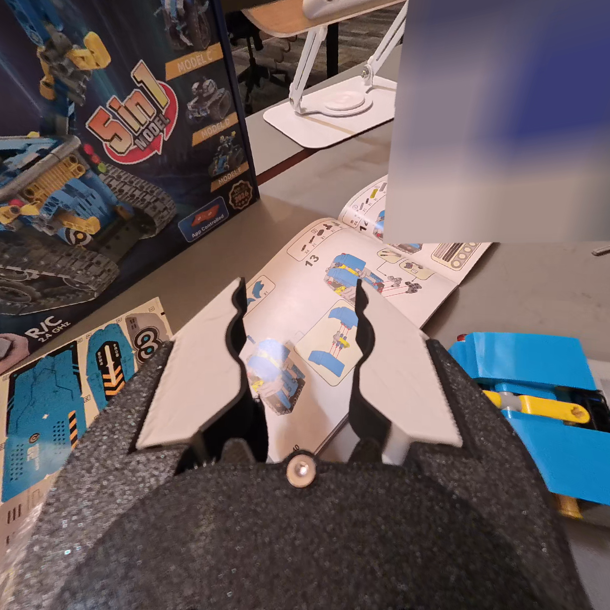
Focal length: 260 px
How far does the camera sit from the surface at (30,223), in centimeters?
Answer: About 16.3 cm
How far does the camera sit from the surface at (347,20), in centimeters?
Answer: About 328.1 cm
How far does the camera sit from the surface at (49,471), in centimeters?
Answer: About 16.1 cm
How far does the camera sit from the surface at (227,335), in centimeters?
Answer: About 9.3 cm
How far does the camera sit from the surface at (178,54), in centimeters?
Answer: About 16.7 cm
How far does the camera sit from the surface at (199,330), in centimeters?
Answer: About 9.5 cm
